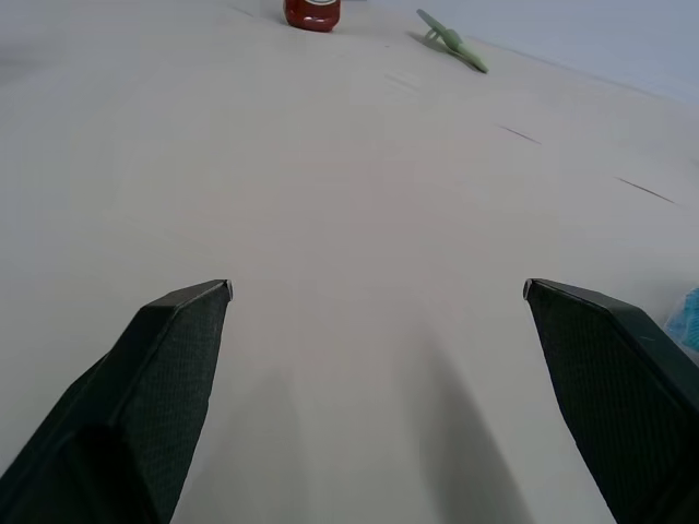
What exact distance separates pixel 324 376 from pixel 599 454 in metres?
0.08

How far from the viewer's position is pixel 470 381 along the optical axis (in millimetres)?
134

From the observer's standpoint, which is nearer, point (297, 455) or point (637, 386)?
point (637, 386)

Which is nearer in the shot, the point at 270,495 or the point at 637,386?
the point at 637,386

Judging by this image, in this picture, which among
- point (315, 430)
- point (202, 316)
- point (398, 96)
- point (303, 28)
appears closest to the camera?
point (202, 316)

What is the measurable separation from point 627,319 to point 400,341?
0.08 meters

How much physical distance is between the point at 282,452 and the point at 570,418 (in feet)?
0.22

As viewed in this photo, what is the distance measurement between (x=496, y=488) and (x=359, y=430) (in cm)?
3.7

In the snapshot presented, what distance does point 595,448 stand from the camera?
0.241ft

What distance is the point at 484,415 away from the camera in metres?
0.13

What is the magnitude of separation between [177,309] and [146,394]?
1.7 centimetres

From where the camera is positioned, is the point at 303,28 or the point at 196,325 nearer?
the point at 196,325

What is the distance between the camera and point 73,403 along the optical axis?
5.7 centimetres

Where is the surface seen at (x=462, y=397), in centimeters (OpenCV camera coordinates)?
(3.5, 4.1, 13.0)

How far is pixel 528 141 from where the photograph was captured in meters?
0.32

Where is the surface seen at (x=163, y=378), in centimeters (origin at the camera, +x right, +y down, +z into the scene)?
(-2.8, 1.8, 6.6)

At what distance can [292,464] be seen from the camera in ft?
0.35

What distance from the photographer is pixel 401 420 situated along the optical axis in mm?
122

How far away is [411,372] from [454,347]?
1.9 centimetres

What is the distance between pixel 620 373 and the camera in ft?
0.22

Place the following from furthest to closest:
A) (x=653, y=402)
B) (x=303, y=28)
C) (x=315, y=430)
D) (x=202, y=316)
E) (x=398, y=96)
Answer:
(x=303, y=28) → (x=398, y=96) → (x=315, y=430) → (x=202, y=316) → (x=653, y=402)

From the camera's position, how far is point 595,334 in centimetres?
7.4

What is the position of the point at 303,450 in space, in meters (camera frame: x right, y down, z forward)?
(-0.011, 0.049, 0.111)
